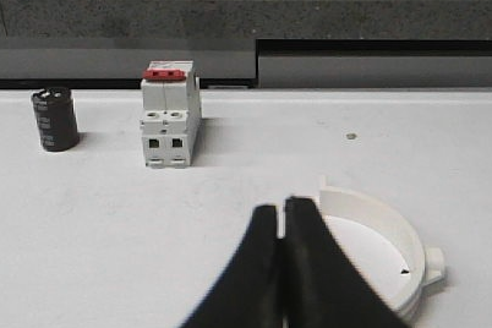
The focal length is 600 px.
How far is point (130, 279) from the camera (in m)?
0.363
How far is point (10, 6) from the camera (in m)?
0.538
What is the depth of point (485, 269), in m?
0.369
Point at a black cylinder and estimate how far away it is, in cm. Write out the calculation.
Pixel: (53, 103)
Edge pixels: (49, 89), (62, 151)
Size in the image = sqrt((62 - 49)**2 + (151 - 89)**2) = 63 px
Real size ~ 5.2 cm
Distance = focal length * real size / size in the image = 600 * 5.2 / 63 = 49.5 cm
